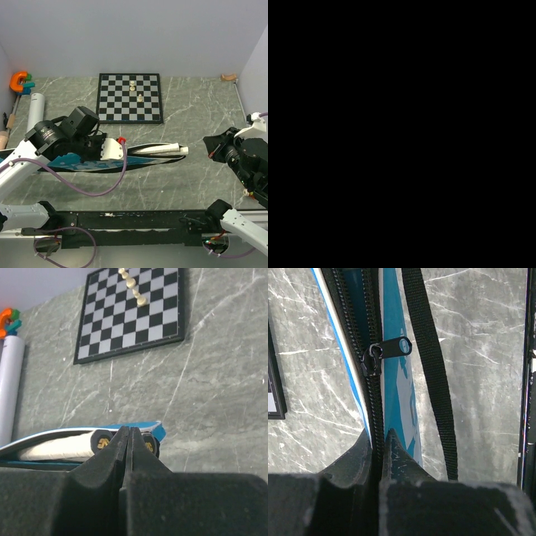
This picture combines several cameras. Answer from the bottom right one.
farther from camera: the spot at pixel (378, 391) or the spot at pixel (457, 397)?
spot at pixel (457, 397)

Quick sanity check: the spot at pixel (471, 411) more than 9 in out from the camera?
yes

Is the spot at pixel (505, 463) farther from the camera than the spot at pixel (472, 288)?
yes

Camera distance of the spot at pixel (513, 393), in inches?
13.5

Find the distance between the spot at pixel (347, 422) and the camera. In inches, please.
16.7

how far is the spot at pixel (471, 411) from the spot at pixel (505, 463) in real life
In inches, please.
3.8

